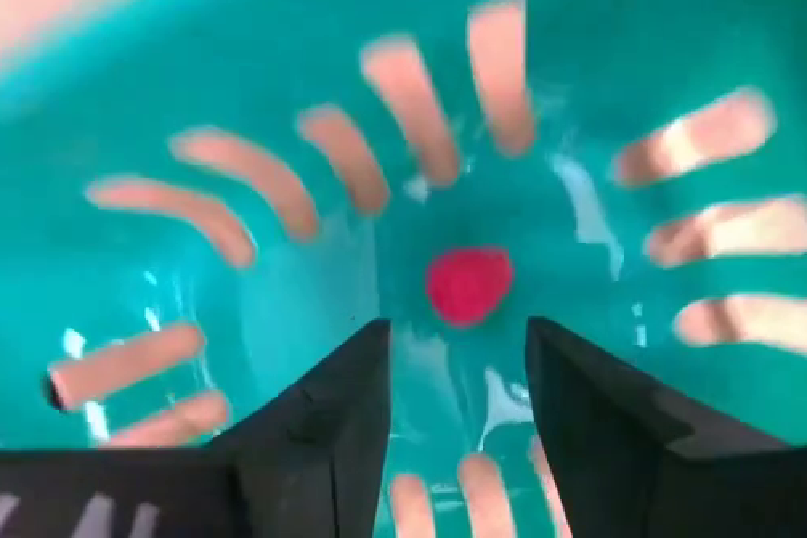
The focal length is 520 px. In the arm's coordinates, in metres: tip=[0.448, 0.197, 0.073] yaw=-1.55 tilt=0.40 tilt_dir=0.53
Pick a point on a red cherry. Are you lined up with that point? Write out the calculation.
Red cherry: pixel (472, 272)
Spot straight below the gripper: (486, 301)
Offset right in the picture ≈ -0.005 m
Offset up in the picture ≈ 0.010 m
Picture right, in the arm's axes = (cos(yaw), sin(yaw)) = (cos(-1.55), sin(-1.55)) = (0.021, -1.000)
Picture up, in the arm's axes = (-sin(yaw), cos(yaw)) = (1.000, 0.021)
Move = offset right · picture right + offset up · picture up = -0.005 · (0.021, -1.000) + 0.010 · (1.000, 0.021) = (0.010, 0.005) m
New position = tip + move = (0.448, 0.197) + (0.010, 0.005) = (0.458, 0.202) m
Distance to move = √(0.010² + 0.005²) = 0.011 m
Lined up (within 0.02 m)? 0.011 < 0.02, so yes
